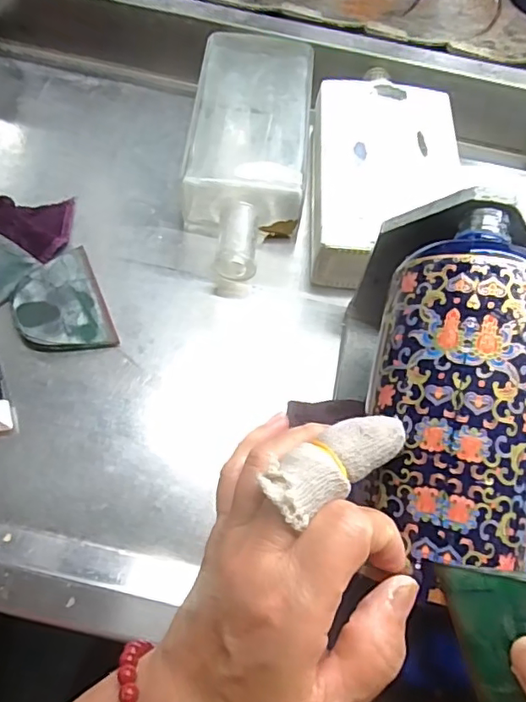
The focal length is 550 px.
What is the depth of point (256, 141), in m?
0.41
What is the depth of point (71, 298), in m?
0.37
